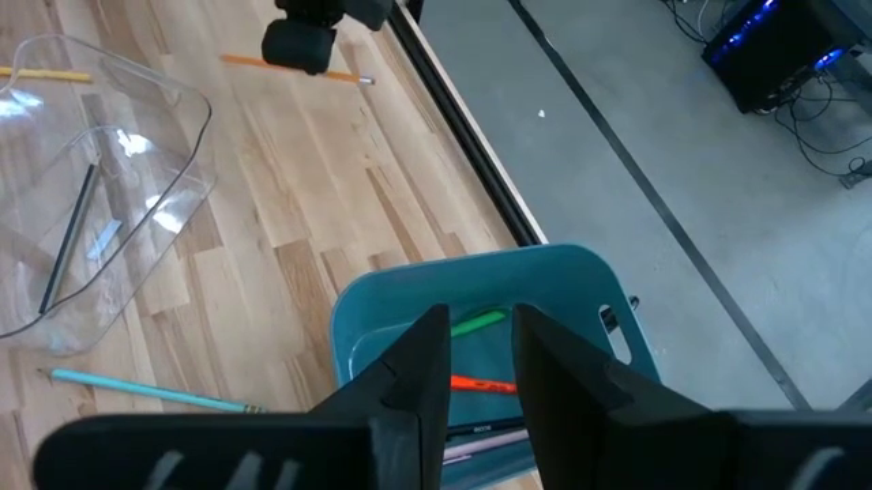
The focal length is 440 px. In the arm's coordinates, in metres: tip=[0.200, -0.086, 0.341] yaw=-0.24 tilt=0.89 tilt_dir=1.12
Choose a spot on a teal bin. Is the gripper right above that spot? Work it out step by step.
Teal bin: at (555, 278)
Spot straight below the gripper: (362, 445)
Offset right in the image ≈ 0.184 m
Offset up in the image ≈ 0.162 m
Image right, in the arm's axes = (cos(yaw), sin(yaw)) = (cos(-0.24), sin(-0.24)) = (0.971, -0.238)
Image up, in the arm's axes = (-sin(yaw), cos(yaw)) = (0.238, 0.971)
Move = offset right × image right + offset up × image up = 0.184 × (0.971, -0.238) + 0.162 × (0.238, 0.971) = (0.217, 0.114) m
Goal = tip + move = (0.200, -0.086) + (0.217, 0.114) = (0.417, 0.028) m
Length of the move = √(0.217² + 0.114²) = 0.245 m
Lined up (within 0.02 m)? 0.245 ≥ 0.02, so no
